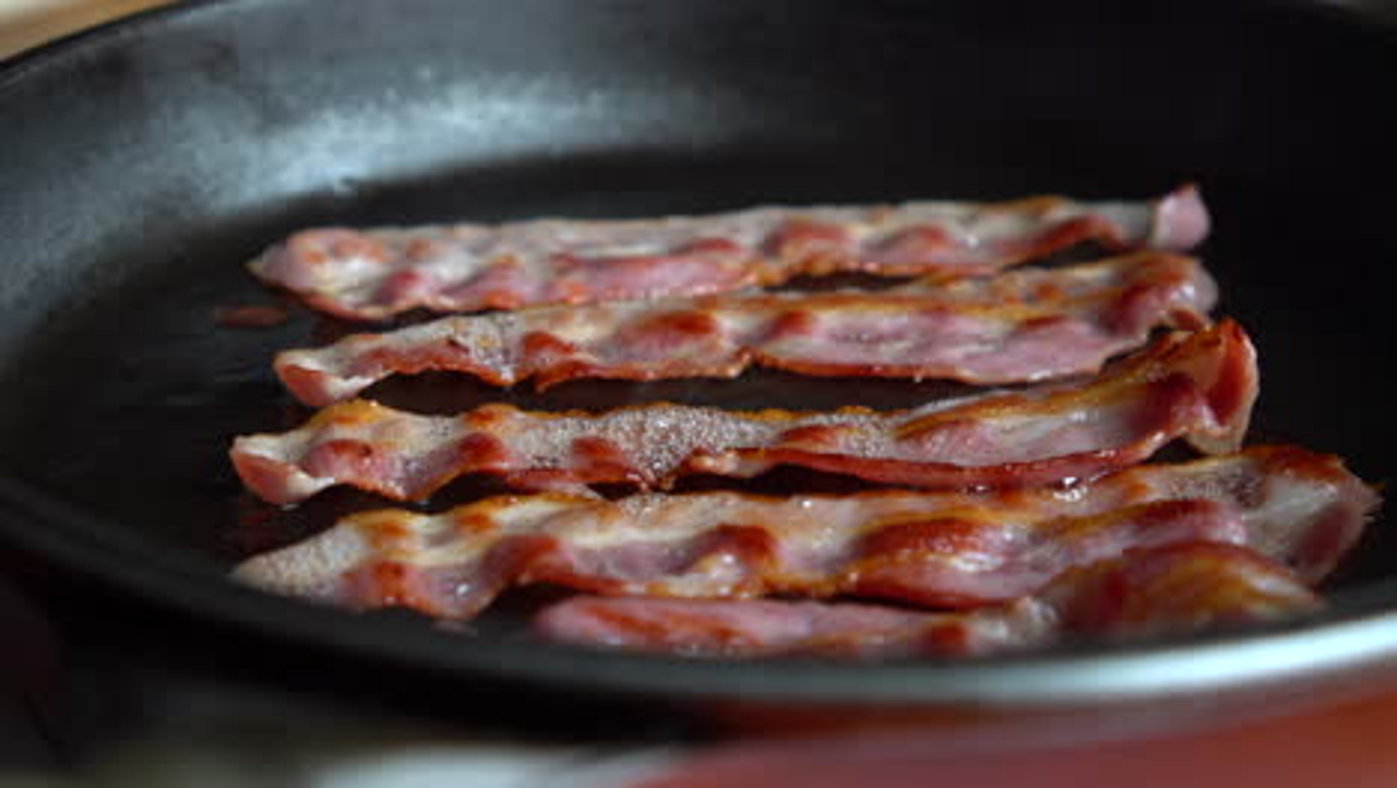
Which has the larger depth value, the surface at x=183, y=288 or the surface at x=305, y=577?
The surface at x=183, y=288, it's more distant.
How much is the distance from the surface at x=1192, y=305 to the red bacon meat near x=828, y=538 (inches)?
Approximately 4.5 in.
From this vantage point, how far off is the red bacon meat near x=828, y=538 (inches)?
About 15.3 in.
How far from the camera would you say the surface at x=1192, y=305 is (inches)?
Maybe 18.3 in.
What is the depth value of the surface at x=508, y=535 (inches)?
Maybe 15.3 in.
Between the surface at x=508, y=535 and the surface at x=183, y=288, what's the distance (inches)?
Roughly 4.9 in.
